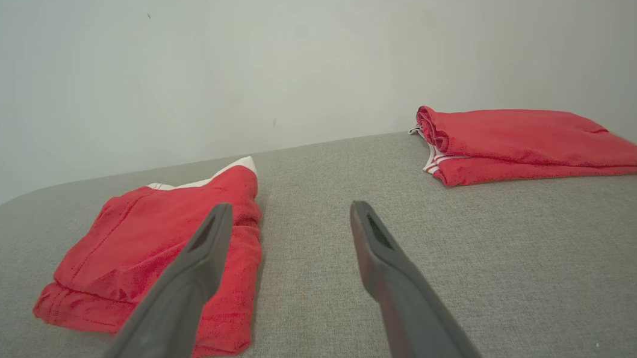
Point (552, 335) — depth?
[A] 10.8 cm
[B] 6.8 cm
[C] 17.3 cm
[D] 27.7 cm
C
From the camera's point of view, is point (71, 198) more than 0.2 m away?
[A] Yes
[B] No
A
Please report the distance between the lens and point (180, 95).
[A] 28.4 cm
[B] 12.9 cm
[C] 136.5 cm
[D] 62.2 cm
D
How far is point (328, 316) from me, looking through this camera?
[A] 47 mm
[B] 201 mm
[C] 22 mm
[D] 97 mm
B
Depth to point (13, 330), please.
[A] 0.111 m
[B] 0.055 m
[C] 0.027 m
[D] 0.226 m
D
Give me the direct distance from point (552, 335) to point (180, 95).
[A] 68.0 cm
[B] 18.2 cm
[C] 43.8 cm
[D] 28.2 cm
A
